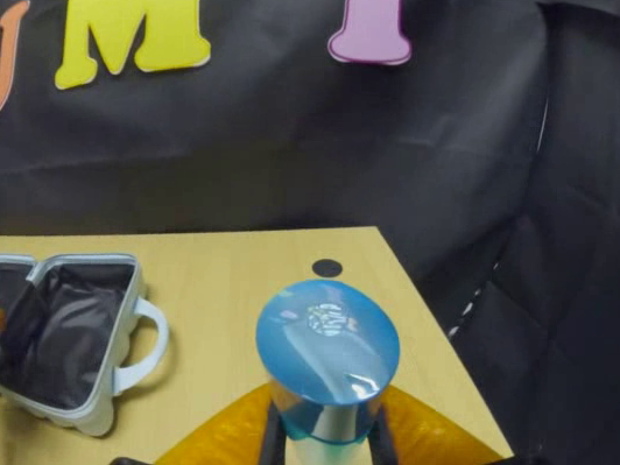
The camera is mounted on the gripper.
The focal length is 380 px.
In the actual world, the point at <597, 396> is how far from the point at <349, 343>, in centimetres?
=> 90.1 cm
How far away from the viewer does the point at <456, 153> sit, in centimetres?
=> Maybe 78.1 cm.
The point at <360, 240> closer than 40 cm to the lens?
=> no
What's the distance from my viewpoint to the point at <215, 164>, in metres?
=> Roughly 0.741 m from the viewpoint.
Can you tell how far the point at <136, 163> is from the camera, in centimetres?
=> Approximately 71.7 cm.
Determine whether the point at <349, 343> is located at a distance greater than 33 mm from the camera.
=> yes
